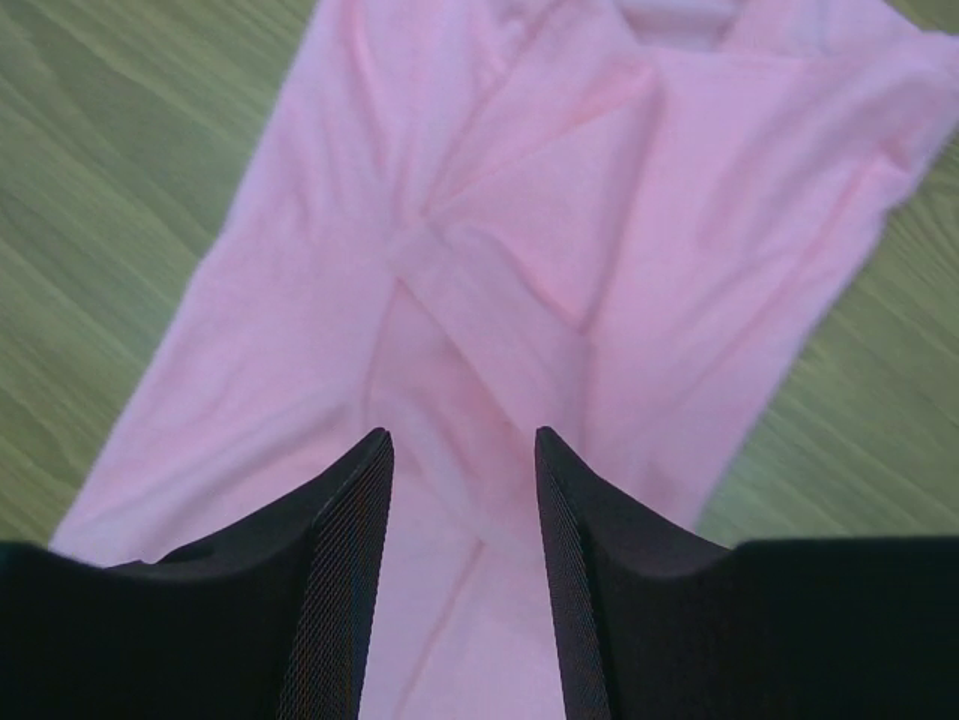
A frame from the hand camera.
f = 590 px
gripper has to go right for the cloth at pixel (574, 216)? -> yep
